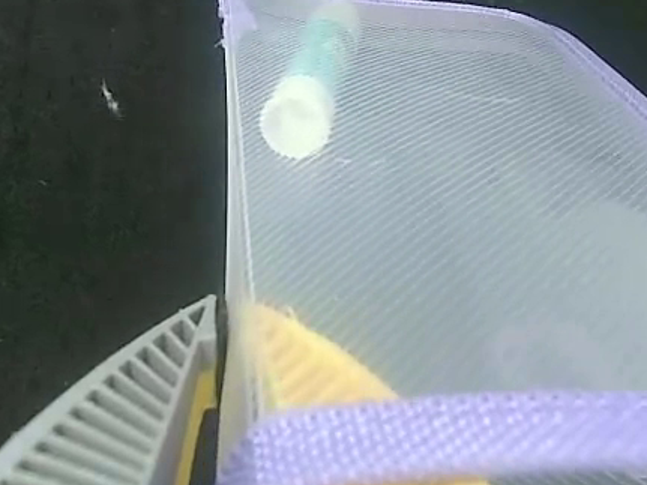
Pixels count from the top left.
dist the spot at pixel (403, 0) to the spot at pixel (6, 192)? Measure in meters. Return JSON.
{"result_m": 0.164}

Which of these two is further from the camera: the spot at pixel (93, 409), the spot at pixel (186, 122)? Return JSON.
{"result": "spot at pixel (186, 122)"}

How far away does the green-and-white pen at pixel (306, 87) sit from the point where this was shot? Measure in meters. Return JSON.
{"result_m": 0.239}

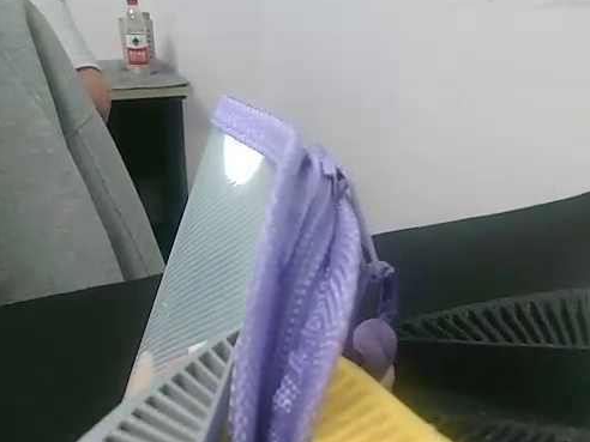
dist the pouch at pixel (281, 302) to the spot at pixel (572, 183)? Measure in meters. Return JSON.
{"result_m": 0.790}

Which of these two is further from the camera: the pouch at pixel (281, 302), the spot at pixel (208, 267)? Return JSON.
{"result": "spot at pixel (208, 267)"}

How far away does the spot at pixel (551, 62) sit from the point where this was shot? Measure in meters. Return JSON.
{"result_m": 0.777}

